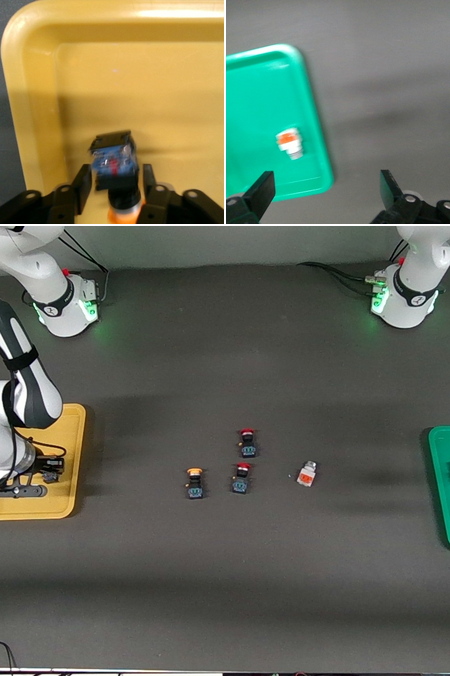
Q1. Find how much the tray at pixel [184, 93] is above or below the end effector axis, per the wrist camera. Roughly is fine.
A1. up 77 millimetres

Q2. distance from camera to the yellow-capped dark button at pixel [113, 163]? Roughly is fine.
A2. 137 millimetres

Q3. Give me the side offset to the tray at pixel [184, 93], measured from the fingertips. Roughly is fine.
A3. right 63 millimetres

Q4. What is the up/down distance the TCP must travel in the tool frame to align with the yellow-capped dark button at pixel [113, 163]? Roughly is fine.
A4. up 24 millimetres

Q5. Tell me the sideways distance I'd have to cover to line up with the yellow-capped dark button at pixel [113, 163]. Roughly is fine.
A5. right 2 millimetres

